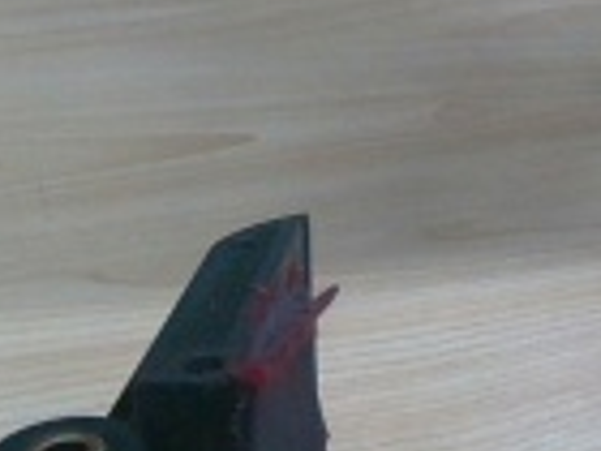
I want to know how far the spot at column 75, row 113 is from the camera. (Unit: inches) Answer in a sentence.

The z-distance from the camera to the spot at column 75, row 113 is 11.3 in.

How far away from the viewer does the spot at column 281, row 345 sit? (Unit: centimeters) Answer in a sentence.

The depth of the spot at column 281, row 345 is 8.2 cm.

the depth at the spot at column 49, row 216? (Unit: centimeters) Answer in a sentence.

The spot at column 49, row 216 has a depth from the camera of 25.0 cm.

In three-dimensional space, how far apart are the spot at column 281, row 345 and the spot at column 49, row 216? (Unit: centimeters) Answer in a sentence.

From the spot at column 281, row 345 to the spot at column 49, row 216 it is 18.0 cm.

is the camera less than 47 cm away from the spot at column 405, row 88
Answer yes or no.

yes

